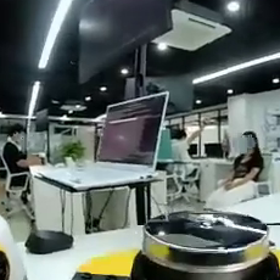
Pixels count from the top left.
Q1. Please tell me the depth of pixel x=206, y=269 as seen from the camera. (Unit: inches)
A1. Roughly 3.1 inches.

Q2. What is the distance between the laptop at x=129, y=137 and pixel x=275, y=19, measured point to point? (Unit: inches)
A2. Roughly 134.6 inches.

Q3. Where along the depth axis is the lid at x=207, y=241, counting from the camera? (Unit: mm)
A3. Roughly 84 millimetres.

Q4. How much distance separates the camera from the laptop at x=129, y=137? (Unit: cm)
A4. Roughly 81.6 centimetres.

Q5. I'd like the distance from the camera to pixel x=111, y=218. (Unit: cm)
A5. Roughly 220.5 centimetres.

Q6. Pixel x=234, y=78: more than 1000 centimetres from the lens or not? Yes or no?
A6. No.

